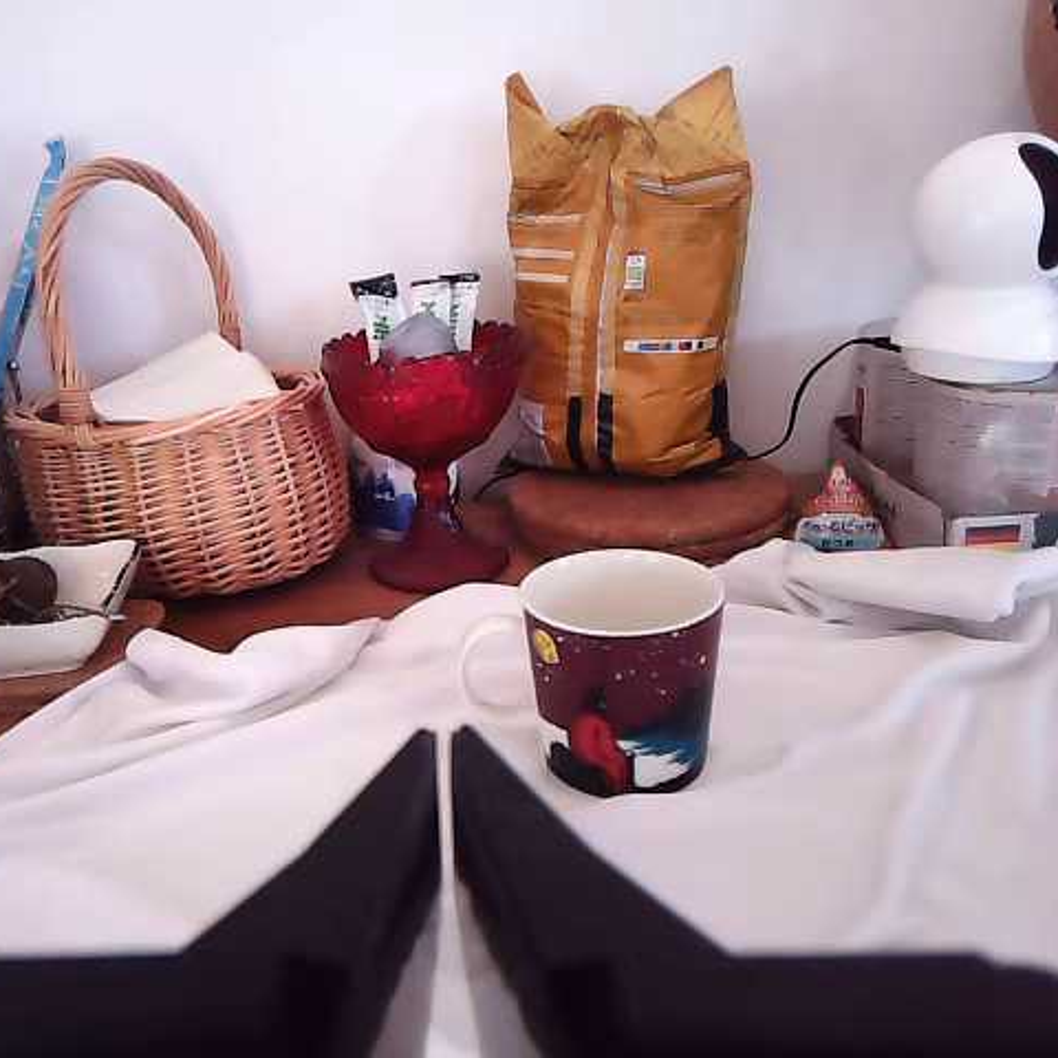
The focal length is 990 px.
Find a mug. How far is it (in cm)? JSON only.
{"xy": [627, 673], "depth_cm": 38.4}
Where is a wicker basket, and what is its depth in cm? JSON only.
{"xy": [179, 472], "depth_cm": 58.2}
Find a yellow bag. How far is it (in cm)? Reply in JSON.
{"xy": [627, 274], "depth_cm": 62.0}
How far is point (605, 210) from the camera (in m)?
0.625
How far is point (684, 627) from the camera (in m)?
0.379
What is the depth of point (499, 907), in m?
0.089
